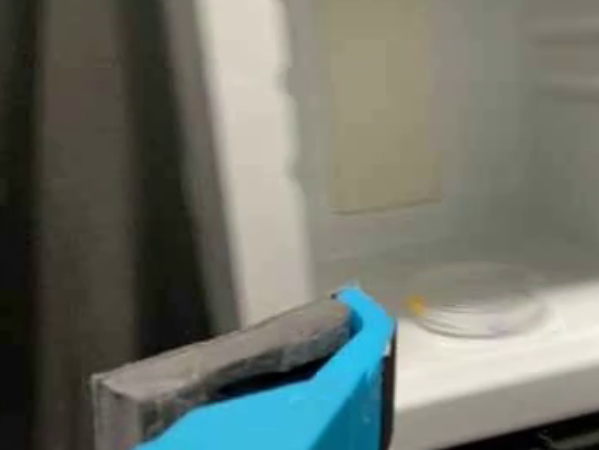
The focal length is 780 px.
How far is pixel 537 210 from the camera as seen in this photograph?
27.06 inches

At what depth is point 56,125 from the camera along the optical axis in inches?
22.88

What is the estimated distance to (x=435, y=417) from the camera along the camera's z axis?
0.426 metres

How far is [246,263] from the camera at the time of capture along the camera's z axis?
32.9 cm

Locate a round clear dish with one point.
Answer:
[476, 300]

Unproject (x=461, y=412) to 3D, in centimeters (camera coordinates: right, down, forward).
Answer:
(9.0, 10.4, 42.6)

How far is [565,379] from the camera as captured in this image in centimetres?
41.1

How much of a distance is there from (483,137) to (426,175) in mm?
61

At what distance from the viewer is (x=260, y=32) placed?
0.301 meters

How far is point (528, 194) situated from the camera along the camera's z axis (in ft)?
2.279

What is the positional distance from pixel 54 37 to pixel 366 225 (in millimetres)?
298

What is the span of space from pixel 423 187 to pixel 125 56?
280mm

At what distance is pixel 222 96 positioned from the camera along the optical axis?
30.9 cm

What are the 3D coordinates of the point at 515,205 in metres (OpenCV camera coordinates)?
(0.196, -0.018, 0.698)

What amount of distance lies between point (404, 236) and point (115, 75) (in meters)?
0.288
